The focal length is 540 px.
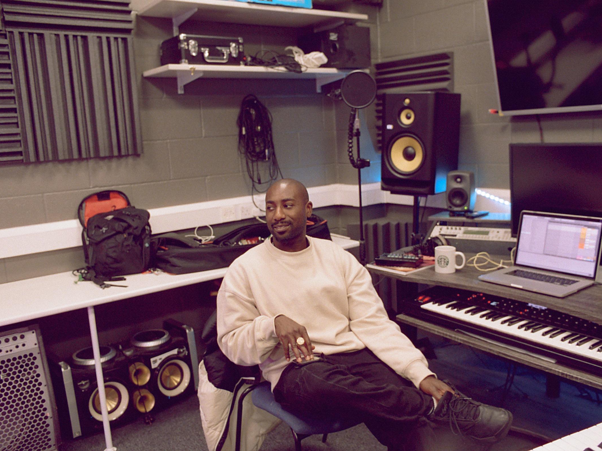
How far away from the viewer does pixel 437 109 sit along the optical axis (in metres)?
2.65

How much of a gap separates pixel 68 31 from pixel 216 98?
792mm

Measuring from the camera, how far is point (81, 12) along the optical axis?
8.27 ft

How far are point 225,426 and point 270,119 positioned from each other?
6.06 ft

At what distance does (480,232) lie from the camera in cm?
240

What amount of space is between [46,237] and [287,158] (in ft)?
4.63

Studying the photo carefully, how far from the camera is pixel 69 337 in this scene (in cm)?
266

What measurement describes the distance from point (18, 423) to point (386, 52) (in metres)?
2.77

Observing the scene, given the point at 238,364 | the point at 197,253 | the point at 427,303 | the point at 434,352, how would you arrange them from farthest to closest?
the point at 434,352
the point at 197,253
the point at 427,303
the point at 238,364

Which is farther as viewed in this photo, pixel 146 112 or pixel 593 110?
pixel 146 112

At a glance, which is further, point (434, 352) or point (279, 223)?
point (434, 352)

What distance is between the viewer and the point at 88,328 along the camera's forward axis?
2.71 meters

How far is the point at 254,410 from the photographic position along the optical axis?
191cm

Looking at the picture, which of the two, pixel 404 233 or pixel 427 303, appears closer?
pixel 427 303

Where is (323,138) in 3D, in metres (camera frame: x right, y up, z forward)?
(0.14, 0.56, 3.45)

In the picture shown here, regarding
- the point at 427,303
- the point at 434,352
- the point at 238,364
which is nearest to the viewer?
the point at 238,364

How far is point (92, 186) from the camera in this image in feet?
8.77

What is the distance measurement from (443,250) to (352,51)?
55.9 inches

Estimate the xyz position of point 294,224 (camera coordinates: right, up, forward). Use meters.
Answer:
(-0.02, 0.00, 1.84)

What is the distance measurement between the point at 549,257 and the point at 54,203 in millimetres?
2181

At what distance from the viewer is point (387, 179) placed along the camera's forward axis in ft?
9.51

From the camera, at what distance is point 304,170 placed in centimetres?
339

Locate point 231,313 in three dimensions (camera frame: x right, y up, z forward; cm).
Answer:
(-22, -29, 176)
